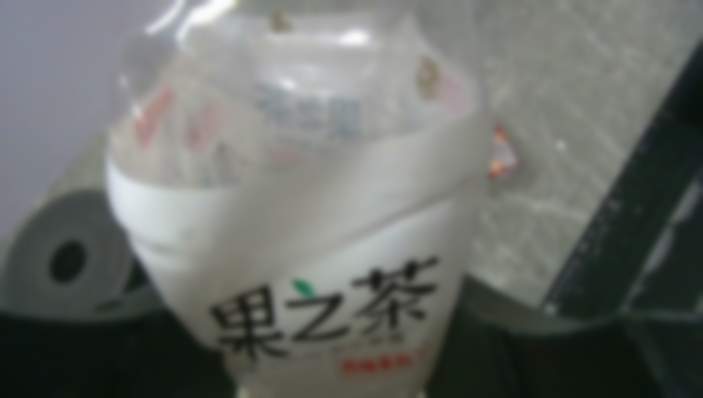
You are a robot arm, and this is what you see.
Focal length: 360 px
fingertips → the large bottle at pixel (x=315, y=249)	8.5 centimeters.
